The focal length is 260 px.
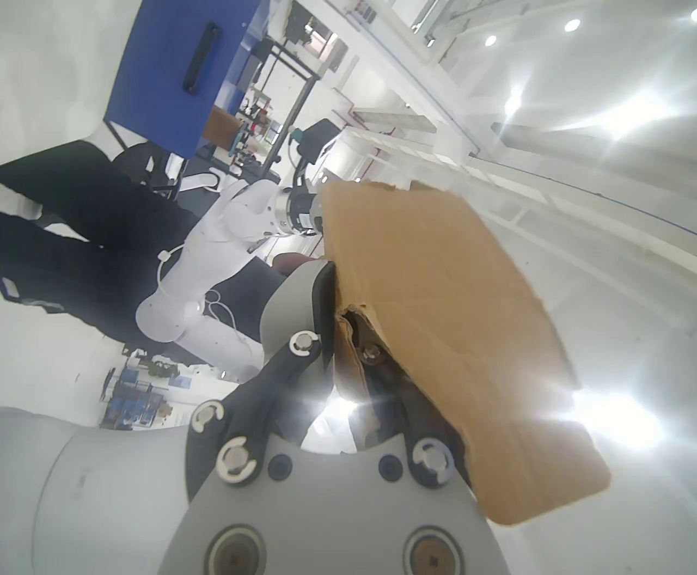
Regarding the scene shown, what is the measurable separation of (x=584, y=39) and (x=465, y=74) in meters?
2.369

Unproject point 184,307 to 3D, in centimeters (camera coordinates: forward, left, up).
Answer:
(54.7, 32.9, -4.4)

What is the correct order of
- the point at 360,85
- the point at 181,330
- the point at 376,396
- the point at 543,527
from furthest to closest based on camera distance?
the point at 360,85, the point at 543,527, the point at 181,330, the point at 376,396

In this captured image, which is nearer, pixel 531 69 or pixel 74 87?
pixel 74 87

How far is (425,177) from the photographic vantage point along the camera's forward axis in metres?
6.436

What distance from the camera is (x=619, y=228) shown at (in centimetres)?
308.4

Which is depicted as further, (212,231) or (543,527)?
(543,527)

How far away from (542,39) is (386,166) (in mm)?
4149

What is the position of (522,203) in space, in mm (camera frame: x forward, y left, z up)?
(4428, -3211, 1452)

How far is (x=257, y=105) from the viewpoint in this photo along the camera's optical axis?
5.104 metres

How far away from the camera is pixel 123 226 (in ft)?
2.175

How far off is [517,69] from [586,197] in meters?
2.751

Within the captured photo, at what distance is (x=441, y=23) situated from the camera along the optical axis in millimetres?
4917

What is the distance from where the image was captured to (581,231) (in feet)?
12.021

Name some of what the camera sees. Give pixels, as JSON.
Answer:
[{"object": "carton", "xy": [436, 304]}]

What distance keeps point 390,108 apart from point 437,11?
2.284 metres

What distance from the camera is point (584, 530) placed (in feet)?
6.780

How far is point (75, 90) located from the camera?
33.8 cm
